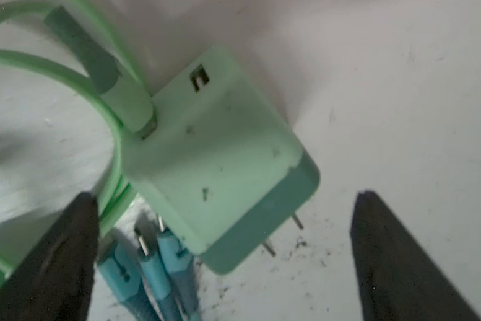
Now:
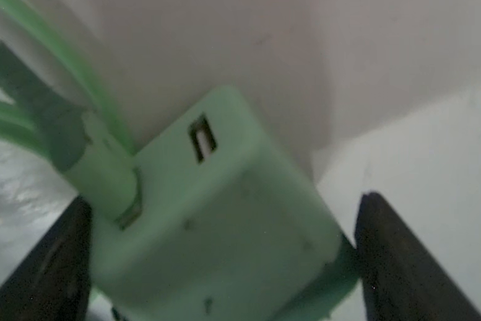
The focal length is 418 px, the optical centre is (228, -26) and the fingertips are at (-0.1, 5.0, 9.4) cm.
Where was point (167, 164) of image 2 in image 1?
[174, 97]
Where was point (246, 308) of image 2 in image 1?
[233, 198]
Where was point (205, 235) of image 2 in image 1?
[202, 139]
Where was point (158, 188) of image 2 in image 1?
[168, 113]
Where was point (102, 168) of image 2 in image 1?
[129, 95]
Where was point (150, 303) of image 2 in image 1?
[164, 189]
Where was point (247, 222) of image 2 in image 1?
[232, 128]
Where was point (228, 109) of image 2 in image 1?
[216, 56]
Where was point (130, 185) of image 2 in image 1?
[148, 110]
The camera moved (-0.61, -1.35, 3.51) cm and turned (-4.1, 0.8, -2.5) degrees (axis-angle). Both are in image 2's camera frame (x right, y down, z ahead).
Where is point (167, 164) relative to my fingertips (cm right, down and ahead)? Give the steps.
Match in image 1: (174, 97)
Lens distortion: small
With the camera's turn undone = (174, 97) rotated by (4.1, -0.8, 2.5) degrees = (164, 63)
Shift in y = 63 − 164 = -101 px
Pixels from centre = 63 − (-26) = 89 px
Depth = (focal length × move down − pixels from centre × move ahead) / shift = (418 × (-1.35) − 89 × 3.51) / (-101) = (-564.3 − 312.39) / (-101) = -876.69 / (-101) = 8.7 cm
Right of the camera ≈ -1.3 cm
Down from the camera ≈ 3.7 cm
From the fingertips = (right, down, depth) − fingertips = (-1.3, 3.7, 8.7) − (-0.1, 5.0, 9.4) = (-1.2, -1.3, -0.7) cm
Between the fingers? maybe
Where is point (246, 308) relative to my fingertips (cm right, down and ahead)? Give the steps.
Match in image 1: (233, 198)
Lens distortion: small
With the camera's turn undone = (233, 198) rotated by (4.1, -0.8, 2.5) degrees = (218, 161)
Shift in y = 161 − 308 = -147 px
Pixels from centre = 161 − (-26) = 187 px
Depth = (focal length × move down − pixels from centre × move ahead) / shift = (418 × (-1.35) − 187 × 3.51) / (-147) = (-564.3 − 656.37) / (-147) = -1220.67 / (-147) = 8.3 cm
Right of the camera ≈ 0.3 cm
Down from the camera ≈ 6.2 cm
From the fingertips = (right, down, depth) − fingertips = (0.3, 6.2, 8.3) − (-0.1, 5.0, 9.4) = (0.4, 1.2, -1.1) cm
Between the fingers? yes
